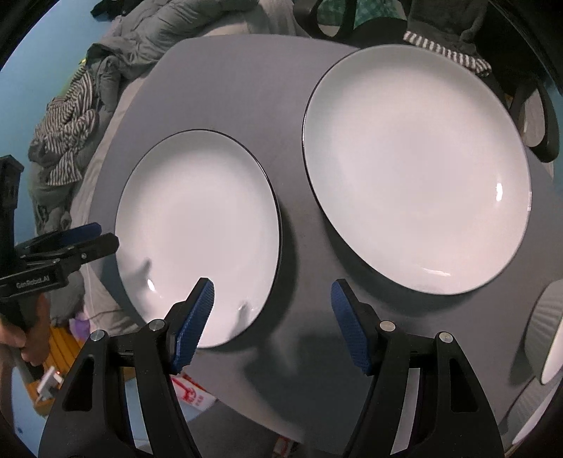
**Does pixel [314, 257] or pixel [448, 279] sit farther from the camera?
A. pixel [314, 257]
B. pixel [448, 279]**
A. pixel [314, 257]

**What is the depth value of pixel [159, 149]?
A. 17.8 inches
B. 4.0 inches
C. 10.8 inches
D. 6.6 inches**
D. 6.6 inches

**Give me the range from the camera to pixel [169, 346].
A. 1.2 inches
B. 2.5 inches**
B. 2.5 inches

**Pixel [286, 142] — depth?
A. 0.8 inches
B. 1.6 inches
C. 3.3 inches
D. 6.5 inches**
D. 6.5 inches

**Please report the distance between the lens and pixel [365, 285].
A. 1.5 inches
B. 11.0 inches
C. 2.9 inches
D. 5.6 inches**
D. 5.6 inches

